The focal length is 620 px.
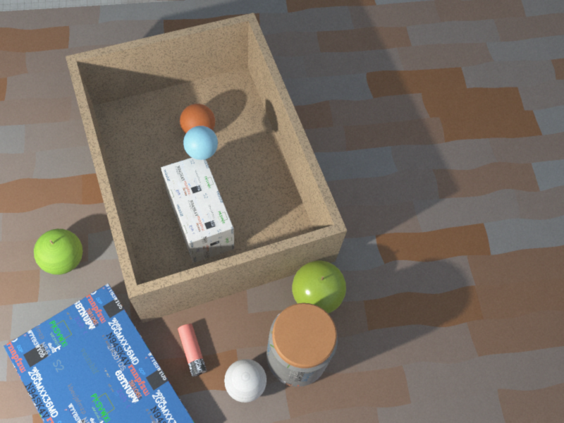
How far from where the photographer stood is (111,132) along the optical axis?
1026 mm

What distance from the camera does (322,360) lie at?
0.761m

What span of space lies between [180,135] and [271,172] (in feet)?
0.540

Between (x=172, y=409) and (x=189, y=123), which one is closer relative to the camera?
(x=172, y=409)

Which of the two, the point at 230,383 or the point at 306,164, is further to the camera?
the point at 306,164

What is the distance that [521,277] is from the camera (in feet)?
3.156

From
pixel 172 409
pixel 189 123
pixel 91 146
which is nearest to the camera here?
pixel 172 409

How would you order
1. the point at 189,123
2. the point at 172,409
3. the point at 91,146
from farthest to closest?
1. the point at 189,123
2. the point at 91,146
3. the point at 172,409

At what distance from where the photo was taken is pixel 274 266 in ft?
2.881

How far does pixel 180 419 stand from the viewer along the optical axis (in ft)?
2.679

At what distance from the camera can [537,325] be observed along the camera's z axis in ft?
3.054

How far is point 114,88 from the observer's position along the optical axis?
102.6 cm

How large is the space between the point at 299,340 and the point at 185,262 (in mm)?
252

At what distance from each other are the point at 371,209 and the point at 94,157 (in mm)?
430

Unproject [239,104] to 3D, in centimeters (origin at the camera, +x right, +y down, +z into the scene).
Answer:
(-7.3, -18.2, 106.4)

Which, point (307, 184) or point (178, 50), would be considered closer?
point (307, 184)

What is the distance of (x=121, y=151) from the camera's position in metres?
1.013

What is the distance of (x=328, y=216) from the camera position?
34.18 inches

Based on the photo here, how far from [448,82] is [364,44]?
0.165 meters

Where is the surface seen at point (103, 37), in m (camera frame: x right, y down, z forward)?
(-0.317, -0.311, 1.113)

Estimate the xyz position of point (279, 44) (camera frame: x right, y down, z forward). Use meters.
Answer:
(-0.004, -0.301, 1.127)

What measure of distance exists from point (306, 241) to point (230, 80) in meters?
0.385

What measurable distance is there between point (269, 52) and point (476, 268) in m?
0.462
